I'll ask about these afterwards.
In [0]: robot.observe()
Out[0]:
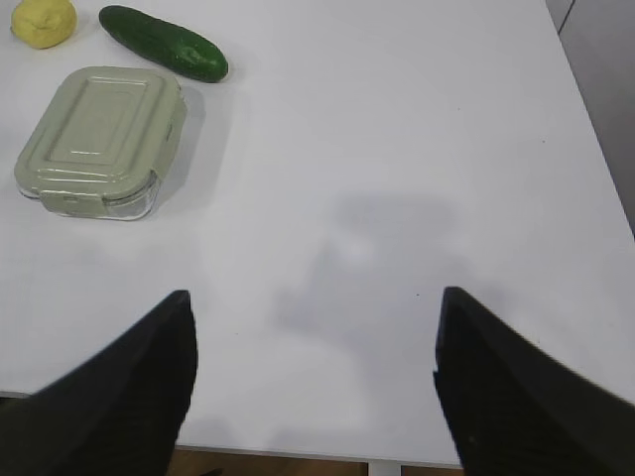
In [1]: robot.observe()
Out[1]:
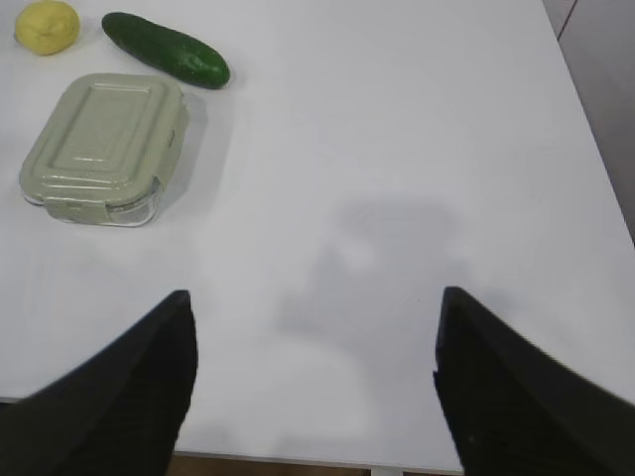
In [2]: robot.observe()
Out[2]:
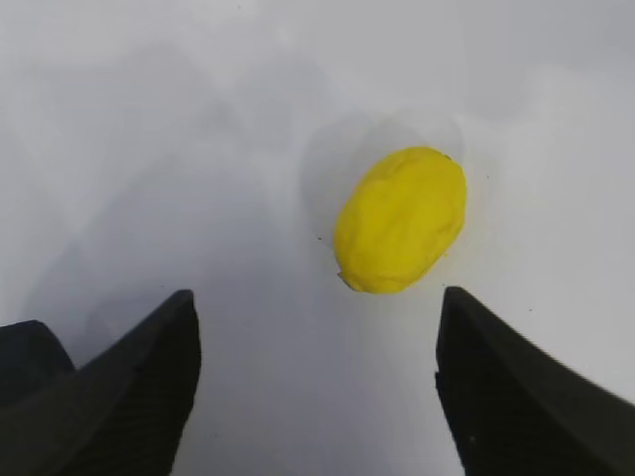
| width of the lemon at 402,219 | 2 inches |
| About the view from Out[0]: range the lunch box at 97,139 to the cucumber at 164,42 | 7 inches |
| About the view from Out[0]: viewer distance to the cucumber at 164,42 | 20 inches |
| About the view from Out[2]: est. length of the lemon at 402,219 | 3 inches |
